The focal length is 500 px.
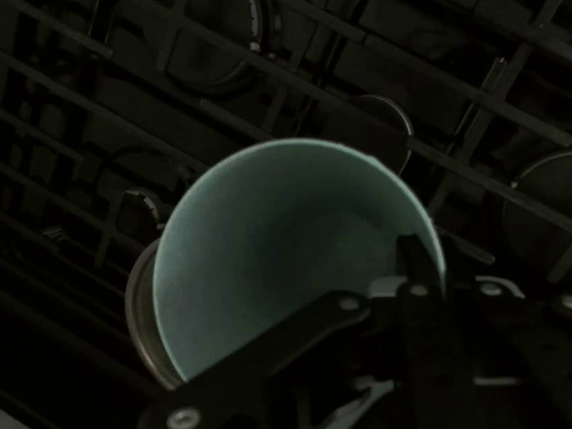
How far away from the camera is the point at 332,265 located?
0.835ft

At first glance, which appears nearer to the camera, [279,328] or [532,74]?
[279,328]

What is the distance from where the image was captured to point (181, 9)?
40.0 centimetres

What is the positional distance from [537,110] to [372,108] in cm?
12.8

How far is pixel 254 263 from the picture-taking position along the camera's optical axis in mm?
225

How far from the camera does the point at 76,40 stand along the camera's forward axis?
0.44 m

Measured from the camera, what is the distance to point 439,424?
2.88 inches

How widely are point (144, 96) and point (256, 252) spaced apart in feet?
1.00

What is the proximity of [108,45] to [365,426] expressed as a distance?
46.2cm

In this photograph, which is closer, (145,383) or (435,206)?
(435,206)

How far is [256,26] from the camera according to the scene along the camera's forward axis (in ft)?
1.39

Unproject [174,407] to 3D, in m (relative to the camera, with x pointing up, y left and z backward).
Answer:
(-0.034, 0.019, -0.090)

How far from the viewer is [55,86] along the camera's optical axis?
46.8cm

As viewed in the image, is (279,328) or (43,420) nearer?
(279,328)

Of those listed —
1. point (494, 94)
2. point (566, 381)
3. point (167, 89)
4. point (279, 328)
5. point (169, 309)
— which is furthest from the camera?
point (167, 89)

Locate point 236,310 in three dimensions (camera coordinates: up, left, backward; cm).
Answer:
(-4.0, 2.0, -21.0)

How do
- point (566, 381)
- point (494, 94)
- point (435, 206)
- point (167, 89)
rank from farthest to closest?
point (167, 89) → point (435, 206) → point (494, 94) → point (566, 381)

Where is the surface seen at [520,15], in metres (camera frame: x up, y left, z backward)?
(0.143, -0.168, -0.341)

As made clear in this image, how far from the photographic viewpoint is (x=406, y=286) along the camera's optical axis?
0.418 feet

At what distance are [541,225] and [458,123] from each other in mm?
100

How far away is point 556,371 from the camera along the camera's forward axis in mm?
86

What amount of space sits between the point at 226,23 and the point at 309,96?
11.3 cm

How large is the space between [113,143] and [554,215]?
39.2 cm
